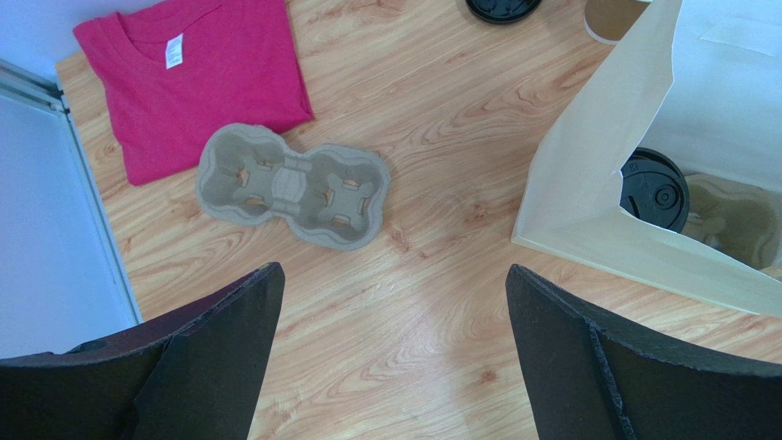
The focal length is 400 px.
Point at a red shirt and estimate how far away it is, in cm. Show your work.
Position in the image: (234, 83)
Edge pixels: (107, 105), (292, 41)
Size in pixels = √((292 - 107)² + (105 - 41)²) = 196 px
Physical size ≈ 24.7 cm
Distance from the camera = focal length · physical size / size in pixels = 400 · 24.7 / 196 = 50.4 cm
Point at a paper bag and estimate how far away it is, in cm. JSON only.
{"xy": [712, 44], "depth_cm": 20.4}
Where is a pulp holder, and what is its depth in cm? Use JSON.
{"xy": [321, 187], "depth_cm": 44.2}
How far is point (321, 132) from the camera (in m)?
0.465
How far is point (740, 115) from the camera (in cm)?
26.0
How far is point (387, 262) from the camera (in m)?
0.439
